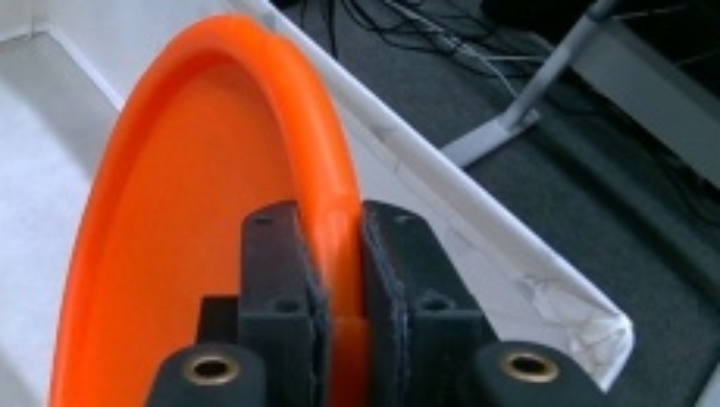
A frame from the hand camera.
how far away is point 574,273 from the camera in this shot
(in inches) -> Approximately 13.6 inches.
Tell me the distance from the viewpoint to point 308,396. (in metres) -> It's roughly 0.080 metres from the lens.
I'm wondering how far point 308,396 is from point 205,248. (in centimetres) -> Somewhere around 12.5 centimetres.
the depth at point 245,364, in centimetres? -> 7.3 centimetres from the camera.
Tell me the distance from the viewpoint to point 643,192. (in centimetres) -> The depth is 198.6 centimetres.
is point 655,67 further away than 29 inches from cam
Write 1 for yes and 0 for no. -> 1
